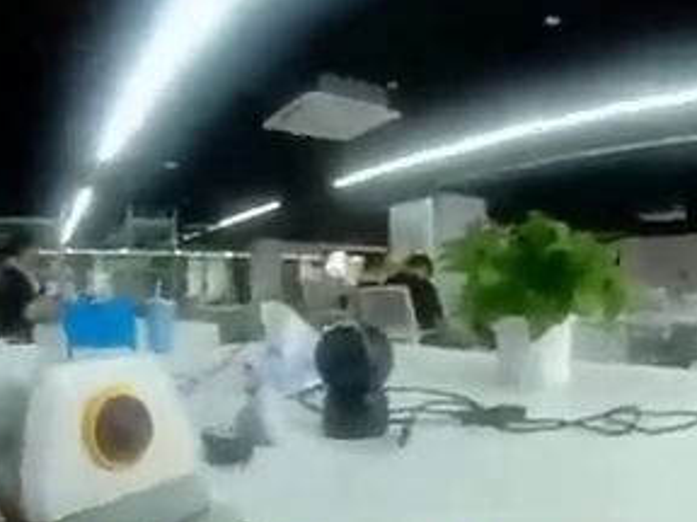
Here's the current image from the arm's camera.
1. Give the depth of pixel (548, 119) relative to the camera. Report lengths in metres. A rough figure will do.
Somewhere near 3.83 metres.
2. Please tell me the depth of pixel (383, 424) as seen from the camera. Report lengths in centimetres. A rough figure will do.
59 centimetres or so.
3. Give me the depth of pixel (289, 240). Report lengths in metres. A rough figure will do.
I'd say 5.39 metres.
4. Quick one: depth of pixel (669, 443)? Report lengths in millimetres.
Its depth is about 467 millimetres.
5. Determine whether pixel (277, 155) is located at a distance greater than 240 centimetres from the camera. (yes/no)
Yes.
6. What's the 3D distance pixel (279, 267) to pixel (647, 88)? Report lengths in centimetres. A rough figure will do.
Straight line: 390 centimetres.
